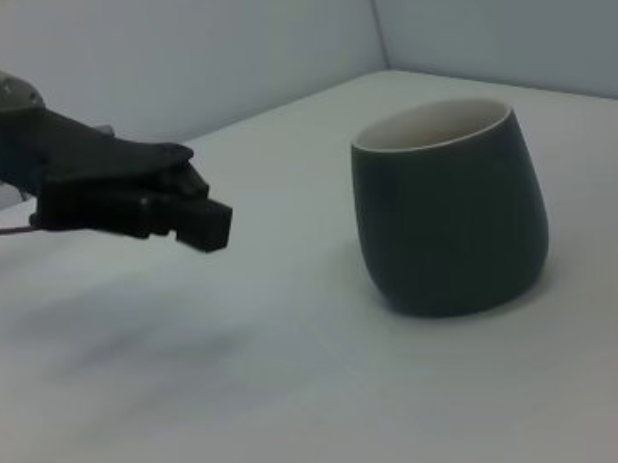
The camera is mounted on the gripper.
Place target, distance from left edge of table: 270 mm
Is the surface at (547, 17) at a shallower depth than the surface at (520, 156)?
No
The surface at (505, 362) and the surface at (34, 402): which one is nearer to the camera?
The surface at (505, 362)
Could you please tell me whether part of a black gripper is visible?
Yes, part of a black gripper is visible.
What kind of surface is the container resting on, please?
It is resting on a plain, smooth white surface.
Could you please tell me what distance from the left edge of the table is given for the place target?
The given distance is 270 mm.
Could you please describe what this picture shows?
A dark green cup-like container with a pale interior stands on a white surface, with a black gripper reaching in from the left and pale walls behind.
